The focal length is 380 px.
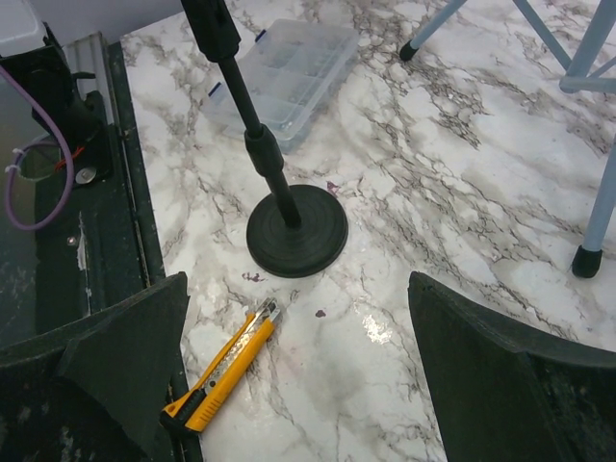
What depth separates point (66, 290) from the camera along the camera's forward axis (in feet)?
1.393

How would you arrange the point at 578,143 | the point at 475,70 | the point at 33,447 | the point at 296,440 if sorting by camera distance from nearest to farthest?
1. the point at 33,447
2. the point at 296,440
3. the point at 578,143
4. the point at 475,70

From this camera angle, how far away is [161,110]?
0.563m

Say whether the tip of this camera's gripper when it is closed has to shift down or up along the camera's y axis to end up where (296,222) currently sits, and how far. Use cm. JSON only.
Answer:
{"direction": "up", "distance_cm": 3.1}

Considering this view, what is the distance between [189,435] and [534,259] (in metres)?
0.350

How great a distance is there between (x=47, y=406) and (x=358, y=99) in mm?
490

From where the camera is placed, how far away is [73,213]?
1.584ft

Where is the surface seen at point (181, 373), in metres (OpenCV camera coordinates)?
(-0.123, 0.133, 0.357)

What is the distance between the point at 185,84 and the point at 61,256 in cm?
31.1

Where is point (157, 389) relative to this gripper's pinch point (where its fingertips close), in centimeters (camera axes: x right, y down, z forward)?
(-4.4, 3.0, -2.9)

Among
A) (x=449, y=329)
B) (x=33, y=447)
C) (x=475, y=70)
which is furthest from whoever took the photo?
(x=475, y=70)

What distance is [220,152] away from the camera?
49.5 centimetres

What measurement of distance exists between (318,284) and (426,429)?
0.516 feet

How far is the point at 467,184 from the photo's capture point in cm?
40.5

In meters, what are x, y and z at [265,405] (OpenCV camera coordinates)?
(-0.040, 0.150, 0.329)

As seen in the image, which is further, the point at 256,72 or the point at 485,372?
the point at 256,72

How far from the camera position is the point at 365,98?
49.8 centimetres

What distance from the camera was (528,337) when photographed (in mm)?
82

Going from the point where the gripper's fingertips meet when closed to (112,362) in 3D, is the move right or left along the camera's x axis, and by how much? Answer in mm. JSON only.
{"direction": "left", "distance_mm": 44}

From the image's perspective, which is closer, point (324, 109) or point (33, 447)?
point (33, 447)

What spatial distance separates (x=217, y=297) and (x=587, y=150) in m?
0.423

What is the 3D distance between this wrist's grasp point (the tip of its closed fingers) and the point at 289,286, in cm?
23.6

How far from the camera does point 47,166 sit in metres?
0.542

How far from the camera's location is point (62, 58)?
447mm

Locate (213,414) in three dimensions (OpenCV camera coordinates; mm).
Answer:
(-84, 156, 323)

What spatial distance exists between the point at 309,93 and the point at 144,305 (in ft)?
1.318

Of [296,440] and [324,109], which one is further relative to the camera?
[324,109]
